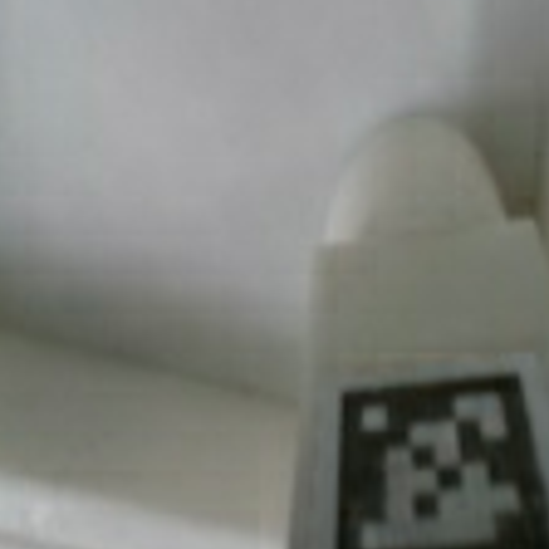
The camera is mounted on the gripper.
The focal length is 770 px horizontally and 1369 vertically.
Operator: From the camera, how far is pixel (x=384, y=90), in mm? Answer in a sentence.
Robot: From where the picture was taken, pixel (x=384, y=90) is about 130 millimeters away.
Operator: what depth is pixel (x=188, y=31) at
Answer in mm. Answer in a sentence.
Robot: In this image, the depth of pixel (x=188, y=31) is roughly 131 millimeters.
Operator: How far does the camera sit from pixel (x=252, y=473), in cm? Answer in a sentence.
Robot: In this image, the depth of pixel (x=252, y=473) is roughly 13.1 centimeters.
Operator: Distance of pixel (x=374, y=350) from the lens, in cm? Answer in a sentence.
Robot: Pixel (x=374, y=350) is at a depth of 8.9 centimeters.
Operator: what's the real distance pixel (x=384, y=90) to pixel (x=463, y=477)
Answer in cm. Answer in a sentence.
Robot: Measured in 3D, the distance from pixel (x=384, y=90) to pixel (x=463, y=477) is 6.3 centimeters.
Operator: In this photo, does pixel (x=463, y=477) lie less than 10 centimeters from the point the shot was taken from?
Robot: Yes
